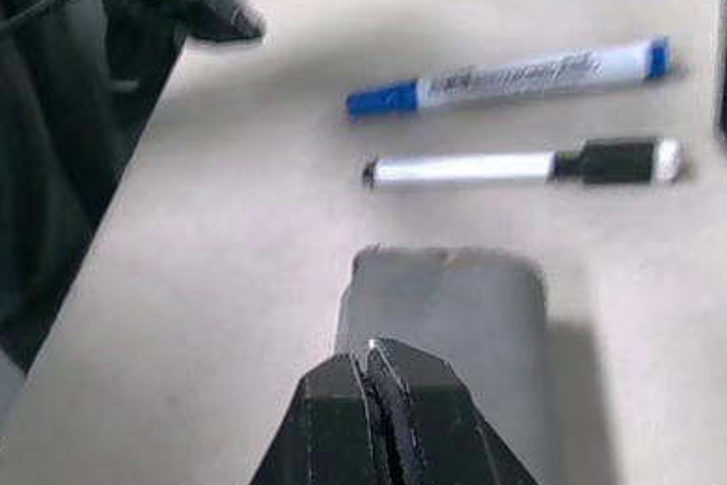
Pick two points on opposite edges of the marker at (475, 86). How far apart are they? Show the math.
Physical size ≈ 12.7 cm
Edge pixels: (346, 106), (667, 58)
Apparent size = √((667 − 346)² + (106 − 58)²) = 325 px
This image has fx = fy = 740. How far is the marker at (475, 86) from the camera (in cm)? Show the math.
Distance from the camera = focal length × physical size ÷ apparent size = 740 × 12.7 ÷ 325 = 28.9 cm
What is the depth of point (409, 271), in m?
0.207
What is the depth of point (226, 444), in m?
0.227
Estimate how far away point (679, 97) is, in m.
0.273
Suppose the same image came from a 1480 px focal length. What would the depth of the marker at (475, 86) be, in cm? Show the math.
Distance from the camera = focal length × physical size ÷ apparent size = 1480 × 12.7 ÷ 325 = 57.8 cm
